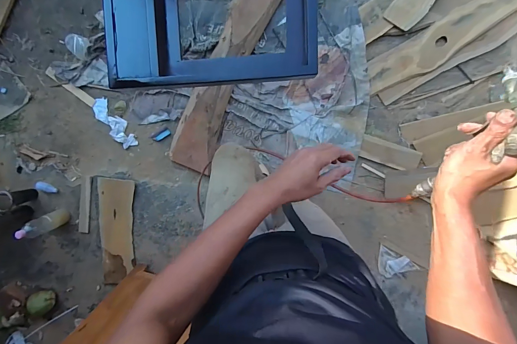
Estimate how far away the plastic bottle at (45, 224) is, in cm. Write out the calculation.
Opposite edges: (14, 237), (70, 214)
Actual size ≈ 27.7 cm
Size in pixels = sqrt((70 - 14)^2 + (237 - 214)^2) = 61 px
Focal length ≈ 290 px
Distance = focal length * actual size / size in pixels = 290 * 27.7 / 61 = 131.7 cm
